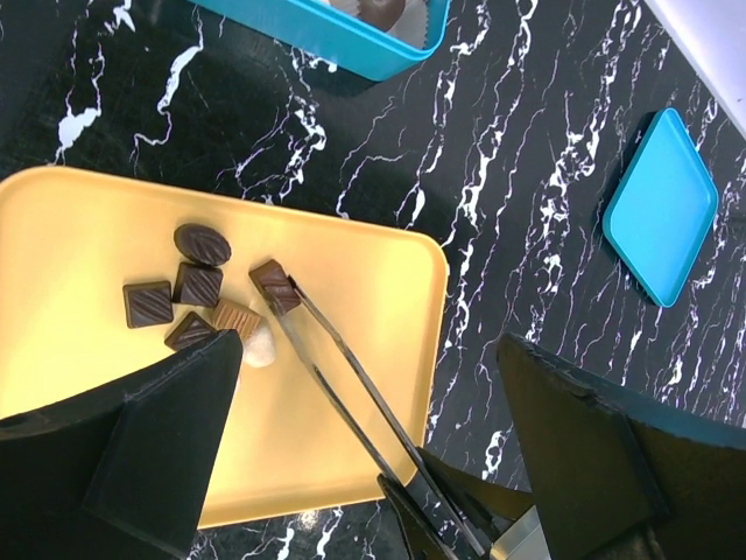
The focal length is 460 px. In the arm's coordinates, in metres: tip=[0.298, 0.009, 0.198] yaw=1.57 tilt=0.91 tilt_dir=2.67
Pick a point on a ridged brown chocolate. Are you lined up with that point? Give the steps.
Ridged brown chocolate: at (201, 244)
Where the gripper would land if lowered vertically: (233, 291)
Gap right in the picture ≈ -0.023 m
Gap up in the picture ≈ 0.032 m
Picture right, in the arm's axes = (cos(yaw), sin(yaw)) = (cos(1.57), sin(1.57)) = (0.001, 1.000)
Picture up, in the arm's axes = (-sin(yaw), cos(yaw)) = (-1.000, 0.001)
Move = gap right × picture right + gap up × picture up = -0.023 × (0.001, 1.000) + 0.032 × (-1.000, 0.001) = (-0.032, -0.023) m
Goal = tip + move = (0.298, 0.009) + (-0.032, -0.023) = (0.266, -0.014) m
Length of the move = √((-0.032)² + (-0.023)²) = 0.039 m
Lined up (within 0.02 m)? 0.039 ≥ 0.02, so no
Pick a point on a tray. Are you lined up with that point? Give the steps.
Tray: at (84, 233)
Where the gripper would land if lowered vertically: (233, 291)
Gap right in the picture ≈ -0.085 m
Gap up in the picture ≈ 0.038 m
Picture right, in the arm's axes = (cos(yaw), sin(yaw)) = (cos(1.57), sin(1.57)) = (0.001, 1.000)
Picture up, in the arm's axes = (-sin(yaw), cos(yaw)) = (-1.000, 0.001)
Move = gap right × picture right + gap up × picture up = -0.085 × (0.001, 1.000) + 0.038 × (-1.000, 0.001) = (-0.038, -0.085) m
Goal = tip + move = (0.298, 0.009) + (-0.038, -0.085) = (0.260, -0.076) m
Length of the move = √((-0.038)² + (-0.085)²) = 0.093 m
Lined up (within 0.02 m)? 0.093 ≥ 0.02, so no
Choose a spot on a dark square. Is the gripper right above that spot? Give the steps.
Dark square: at (198, 282)
Where the gripper would land if lowered vertically: (233, 291)
Gap right in the picture ≈ -0.025 m
Gap up in the picture ≈ 0.008 m
Picture right, in the arm's axes = (cos(yaw), sin(yaw)) = (cos(1.57), sin(1.57)) = (0.001, 1.000)
Picture up, in the arm's axes = (-sin(yaw), cos(yaw)) = (-1.000, 0.001)
Move = gap right × picture right + gap up × picture up = -0.025 × (0.001, 1.000) + 0.008 × (-1.000, 0.001) = (-0.008, -0.025) m
Goal = tip + move = (0.298, 0.009) + (-0.008, -0.025) = (0.290, -0.016) m
Length of the move = √((-0.008)² + (-0.025)²) = 0.026 m
Lined up (within 0.02 m)? 0.026 ≥ 0.02, so no
